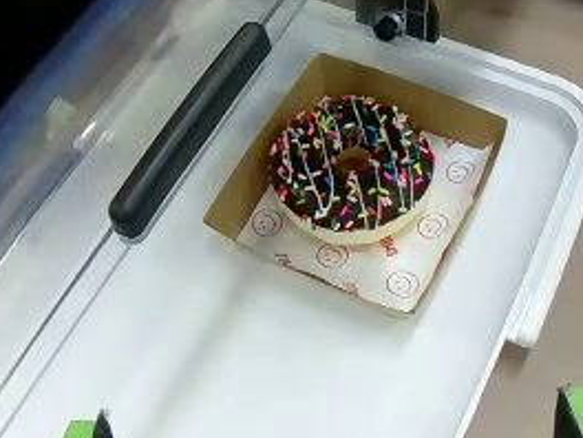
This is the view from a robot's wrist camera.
How far is pixel (539, 253) away from pixel (303, 100)?
A. 2 centimeters
B. 9 centimeters
C. 17 centimeters
D. 5 centimeters
C. 17 centimeters

Which one is more distant from the lens: pixel (168, 149) or pixel (467, 211)?
A. pixel (467, 211)
B. pixel (168, 149)
A. pixel (467, 211)

Estimate the real-world distance between pixel (502, 43) and pixel (168, 149).
A. 35 centimeters
B. 62 centimeters
C. 11 centimeters
D. 20 centimeters
A. 35 centimeters

How far is it from pixel (206, 158) over to pixel (467, 211)?
A. 17 centimeters
B. 24 centimeters
C. 11 centimeters
D. 35 centimeters
A. 17 centimeters

Find the distance between pixel (539, 253) and the camera.
A. 171 centimeters
B. 85 centimeters
C. 21 centimeters
D. 42 centimeters
D. 42 centimeters

